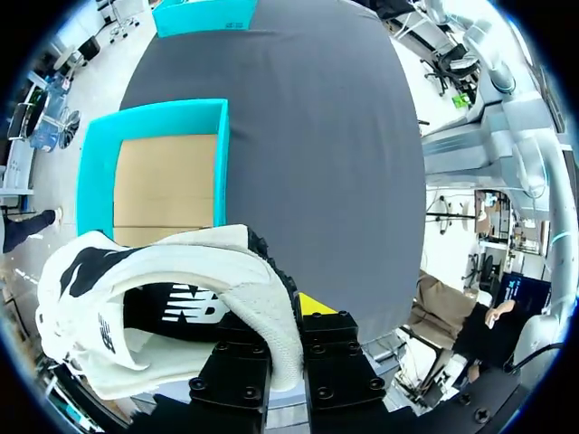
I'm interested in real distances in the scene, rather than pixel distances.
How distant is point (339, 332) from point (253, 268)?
51 millimetres

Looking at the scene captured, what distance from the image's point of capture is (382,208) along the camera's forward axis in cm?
50.0

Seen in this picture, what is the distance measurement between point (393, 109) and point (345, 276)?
57.4 cm

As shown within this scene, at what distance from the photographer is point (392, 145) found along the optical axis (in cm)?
50.2

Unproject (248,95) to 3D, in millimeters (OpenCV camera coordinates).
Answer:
(-95, -304, 381)

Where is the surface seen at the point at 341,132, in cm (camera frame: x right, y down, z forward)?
(14.1, -23.5, 45.0)

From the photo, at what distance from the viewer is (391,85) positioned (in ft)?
1.643

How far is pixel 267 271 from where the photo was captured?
88 millimetres

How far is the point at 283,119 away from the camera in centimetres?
40.8

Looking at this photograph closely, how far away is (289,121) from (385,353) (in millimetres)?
1786

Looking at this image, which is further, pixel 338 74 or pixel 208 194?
pixel 338 74

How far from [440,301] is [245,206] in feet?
4.369

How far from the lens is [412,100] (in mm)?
537

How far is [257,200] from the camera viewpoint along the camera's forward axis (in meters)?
0.406

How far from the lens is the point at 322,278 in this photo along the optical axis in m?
0.462

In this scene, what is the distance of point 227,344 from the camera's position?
0.230 feet

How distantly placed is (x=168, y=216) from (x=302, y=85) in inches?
18.20

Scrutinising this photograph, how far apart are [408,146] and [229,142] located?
1.862 ft

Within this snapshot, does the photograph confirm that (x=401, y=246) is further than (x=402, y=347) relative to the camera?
No

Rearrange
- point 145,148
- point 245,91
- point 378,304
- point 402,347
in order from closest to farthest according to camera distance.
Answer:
1. point 145,148
2. point 245,91
3. point 378,304
4. point 402,347

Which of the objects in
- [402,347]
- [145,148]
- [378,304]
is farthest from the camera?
[402,347]

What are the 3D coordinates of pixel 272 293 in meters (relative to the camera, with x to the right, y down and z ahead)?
(-0.007, 0.032, 0.082)
